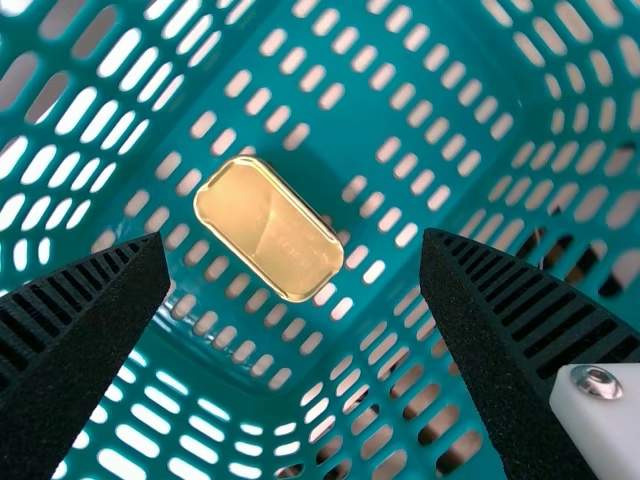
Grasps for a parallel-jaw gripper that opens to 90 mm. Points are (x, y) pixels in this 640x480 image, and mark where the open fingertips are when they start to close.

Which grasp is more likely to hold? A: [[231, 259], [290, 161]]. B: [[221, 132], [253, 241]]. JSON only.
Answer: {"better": "A", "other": "finger_hits_object"}

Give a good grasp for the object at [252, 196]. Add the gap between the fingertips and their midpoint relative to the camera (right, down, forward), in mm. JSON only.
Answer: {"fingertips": [[233, 262], [312, 185]], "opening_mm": 72, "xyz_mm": [-31, -6, 257]}

